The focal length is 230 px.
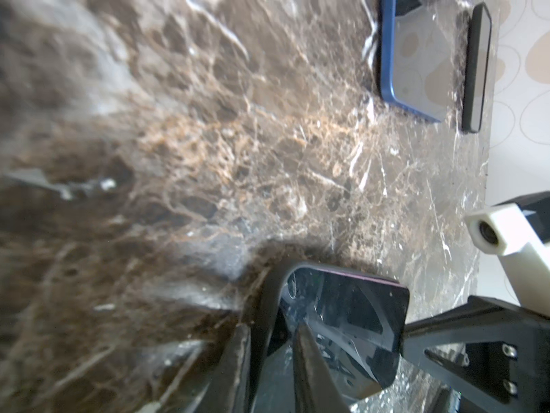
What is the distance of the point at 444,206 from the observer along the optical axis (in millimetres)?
302

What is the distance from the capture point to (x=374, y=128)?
16.2cm

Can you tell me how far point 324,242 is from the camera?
0.436ft

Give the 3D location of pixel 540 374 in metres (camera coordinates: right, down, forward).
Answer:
(0.164, 0.097, 0.146)

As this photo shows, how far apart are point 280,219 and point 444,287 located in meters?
0.344

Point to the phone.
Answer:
(343, 322)

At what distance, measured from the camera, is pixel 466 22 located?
0.302 metres

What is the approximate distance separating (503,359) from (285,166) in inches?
7.62

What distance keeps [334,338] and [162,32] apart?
144mm

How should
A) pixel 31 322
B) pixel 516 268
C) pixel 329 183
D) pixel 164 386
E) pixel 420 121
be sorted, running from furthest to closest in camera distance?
pixel 420 121 > pixel 516 268 > pixel 329 183 > pixel 164 386 > pixel 31 322

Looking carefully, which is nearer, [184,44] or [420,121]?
[184,44]

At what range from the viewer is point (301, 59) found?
0.110m

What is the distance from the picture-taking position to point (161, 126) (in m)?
0.071

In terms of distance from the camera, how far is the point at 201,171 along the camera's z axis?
8.1cm

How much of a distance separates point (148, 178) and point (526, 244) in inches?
9.22

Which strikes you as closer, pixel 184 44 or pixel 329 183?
pixel 184 44

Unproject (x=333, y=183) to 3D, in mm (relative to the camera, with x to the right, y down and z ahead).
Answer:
(34, -12, 134)

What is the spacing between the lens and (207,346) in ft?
0.289
